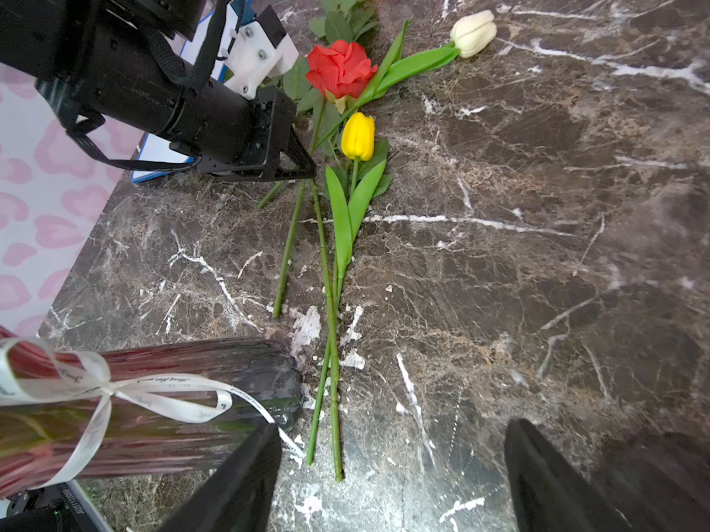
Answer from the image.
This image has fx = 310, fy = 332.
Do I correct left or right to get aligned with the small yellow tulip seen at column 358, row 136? left
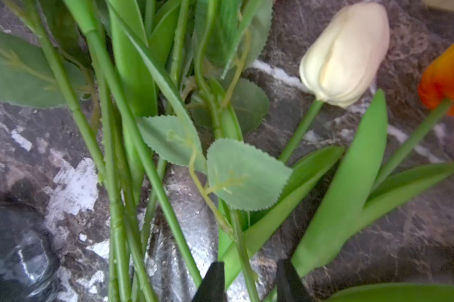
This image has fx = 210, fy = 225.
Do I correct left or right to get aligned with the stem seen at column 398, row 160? right
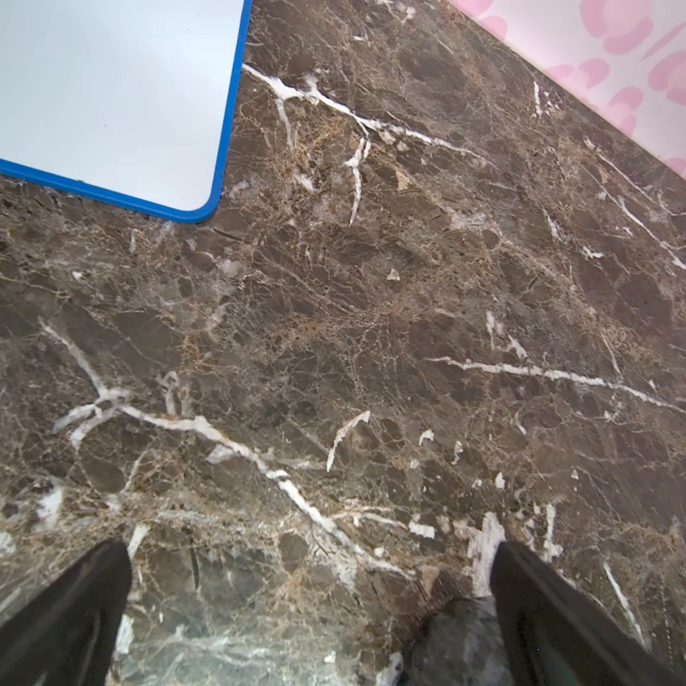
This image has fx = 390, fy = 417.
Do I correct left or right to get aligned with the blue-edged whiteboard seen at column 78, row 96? left
